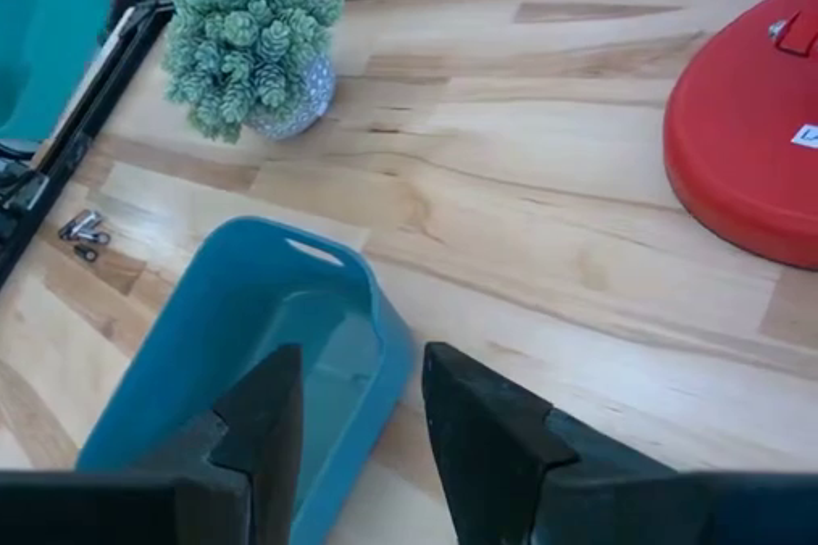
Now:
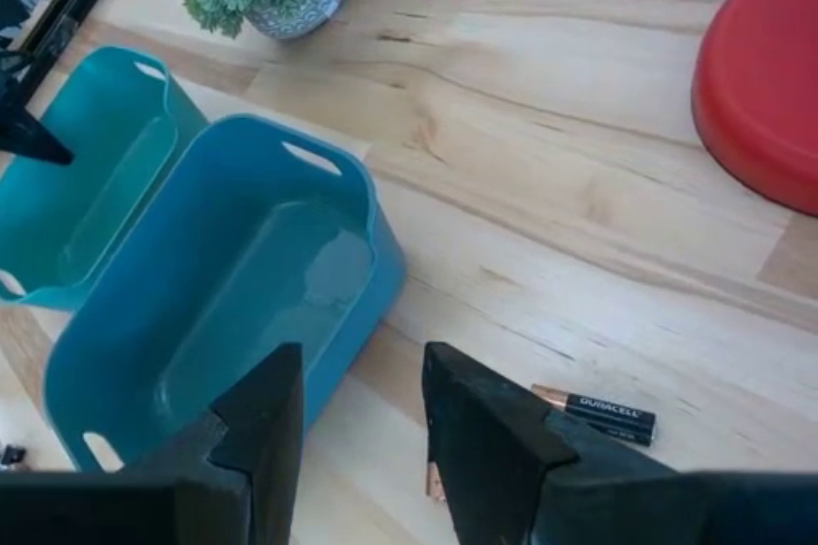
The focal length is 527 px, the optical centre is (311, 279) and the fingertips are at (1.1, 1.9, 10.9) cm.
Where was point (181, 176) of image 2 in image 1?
[193, 278]
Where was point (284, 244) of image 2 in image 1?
[296, 331]
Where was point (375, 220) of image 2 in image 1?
[379, 305]
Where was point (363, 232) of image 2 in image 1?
[369, 317]
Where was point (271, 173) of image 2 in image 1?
[277, 266]
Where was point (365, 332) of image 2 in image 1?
[382, 415]
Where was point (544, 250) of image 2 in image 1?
[548, 320]
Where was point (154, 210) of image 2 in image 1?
[171, 308]
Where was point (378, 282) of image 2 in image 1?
[390, 365]
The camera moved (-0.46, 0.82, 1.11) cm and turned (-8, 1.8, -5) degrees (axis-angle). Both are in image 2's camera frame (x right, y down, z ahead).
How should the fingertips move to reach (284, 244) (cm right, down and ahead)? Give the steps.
In image 1: (296, 331)
Lens distortion: small, but there's too little parallax to triangulate reliably
Depth ≈ 35.2 cm
Right of the camera = (x - centre x) · depth / focal length = (284 - 311) · 35.2 / 527 = -1.8 cm
Down from the camera = (y - centre y) · depth / focal length = (244 - 279) · 35.2 / 527 = -2.3 cm
From the fingertips = (right, down, depth) - fingertips = (-1.8, -2.3, 35.2) - (1.1, 1.9, 10.9) = (-2.9, -4.2, 24.3) cm
Between the fingers? no
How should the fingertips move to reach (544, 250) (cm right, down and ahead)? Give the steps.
In image 1: (548, 320)
Lens distortion: small
Without the rotation = (548, 320) rotated by (8, -1.8, 5) degrees = (526, 266)
Parallax in x = 526 - 544 = -18 px
Pixels from centre = 526 - 311 = 215 px
Depth = (focal length · move right - pixels from centre · move ahead) / parallax = (527 · (-0.46) - 215 · 1.11) / (-18) = (-242.42 - 238.65) / (-18) = -481.07 / (-18) = 26.7 cm
Right of the camera = (x - centre x) · depth / focal length = (544 - 311) · 26.7 / 527 = 11.8 cm
Down from the camera = (y - centre y) · depth / focal length = (250 - 279) · 26.7 / 527 = -1.5 cm
From the fingertips = (right, down, depth) - fingertips = (11.8, -1.5, 26.7) - (1.1, 1.9, 10.9) = (10.7, -3.4, 15.8) cm
Between the fingers? no
